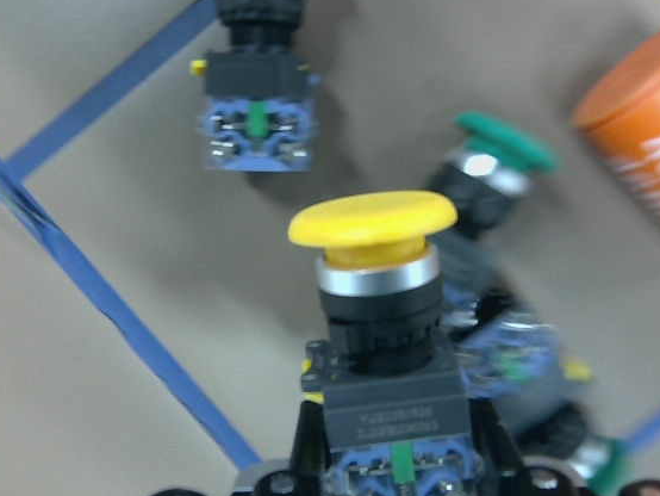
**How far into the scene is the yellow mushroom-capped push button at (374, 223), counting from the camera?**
approx. 12.6 cm

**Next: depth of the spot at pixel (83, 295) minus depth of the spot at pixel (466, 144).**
approx. 3.1 cm

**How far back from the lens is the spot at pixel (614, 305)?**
approx. 21.6 cm

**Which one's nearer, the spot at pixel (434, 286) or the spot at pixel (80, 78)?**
the spot at pixel (434, 286)

